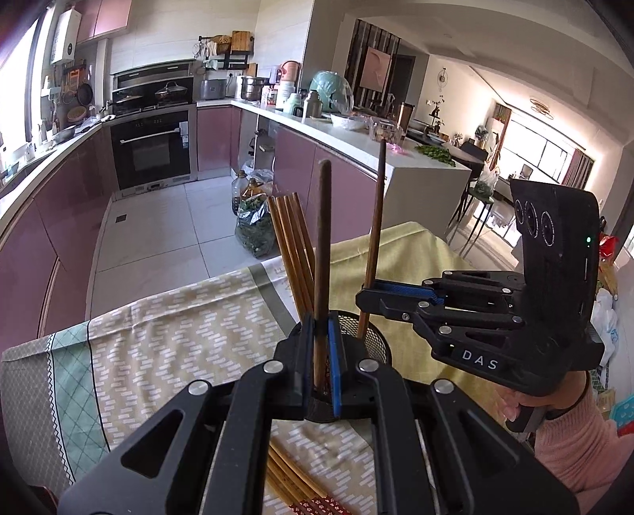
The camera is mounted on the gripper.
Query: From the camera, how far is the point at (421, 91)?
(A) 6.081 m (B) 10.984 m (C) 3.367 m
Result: (C)
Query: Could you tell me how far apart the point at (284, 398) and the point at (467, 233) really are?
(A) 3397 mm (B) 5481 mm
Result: (A)
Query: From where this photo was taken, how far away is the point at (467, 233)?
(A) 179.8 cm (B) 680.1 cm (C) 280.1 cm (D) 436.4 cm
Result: (C)
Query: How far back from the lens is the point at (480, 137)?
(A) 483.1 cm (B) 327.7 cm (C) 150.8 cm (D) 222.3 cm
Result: (A)
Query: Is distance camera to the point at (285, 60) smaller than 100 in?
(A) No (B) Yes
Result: (B)
